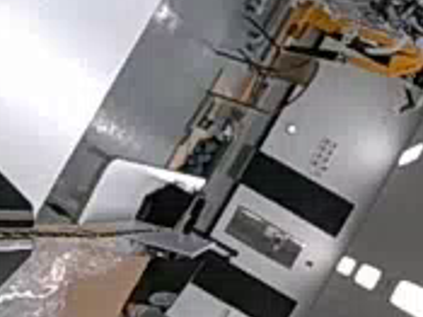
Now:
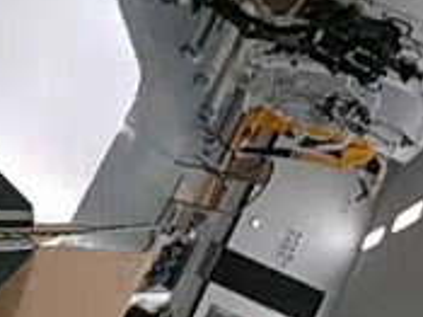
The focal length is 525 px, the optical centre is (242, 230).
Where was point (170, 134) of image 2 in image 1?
[212, 23]
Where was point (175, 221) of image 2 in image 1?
[212, 115]
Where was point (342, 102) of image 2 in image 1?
[399, 1]
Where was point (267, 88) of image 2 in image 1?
out of view
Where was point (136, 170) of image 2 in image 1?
[177, 56]
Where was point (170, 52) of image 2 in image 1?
out of view
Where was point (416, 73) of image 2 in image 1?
out of view
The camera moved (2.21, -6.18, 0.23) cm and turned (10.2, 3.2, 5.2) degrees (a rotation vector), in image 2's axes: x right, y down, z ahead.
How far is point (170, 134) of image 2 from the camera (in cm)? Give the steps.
In image 1: (212, 23)
Lens distortion: small
Corrected for the turn = (212, 23) rotated by (-10.2, -3.2, -5.2) degrees = (171, 129)
Shift in y = 129 - 134 = -5 px, too small to triangulate
Estimated depth ≈ 377.1 cm
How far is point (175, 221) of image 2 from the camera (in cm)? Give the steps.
In image 1: (212, 115)
Lens distortion: small
Corrected for the turn = (212, 115) rotated by (-10.2, -3.2, -5.2) degrees = (177, 214)
Shift in y = 214 - 221 = -7 px, too small to triangulate
Estimated depth ≈ 510.4 cm
